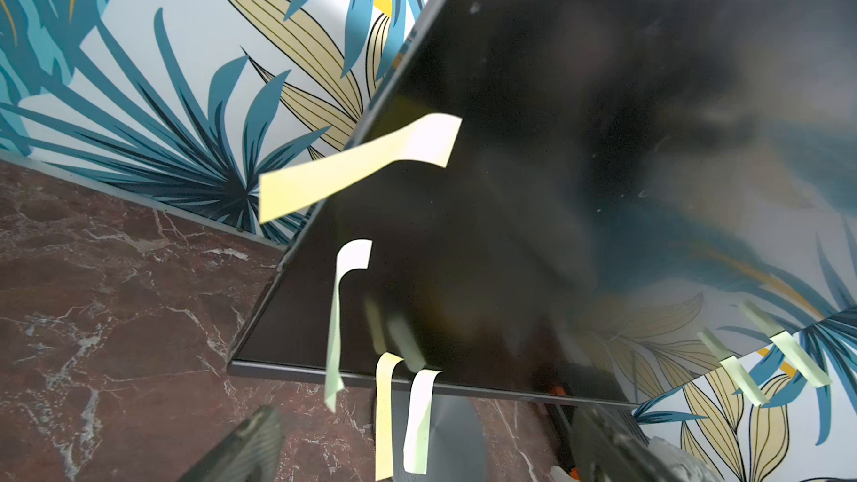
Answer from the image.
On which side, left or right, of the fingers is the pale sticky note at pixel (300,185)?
Left.

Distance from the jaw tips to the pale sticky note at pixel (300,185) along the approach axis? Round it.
2 cm.

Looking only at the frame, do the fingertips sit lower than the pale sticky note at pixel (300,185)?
Yes.

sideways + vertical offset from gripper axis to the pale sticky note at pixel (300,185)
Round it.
Left: 3 cm and up: 6 cm.

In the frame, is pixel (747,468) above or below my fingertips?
Below.

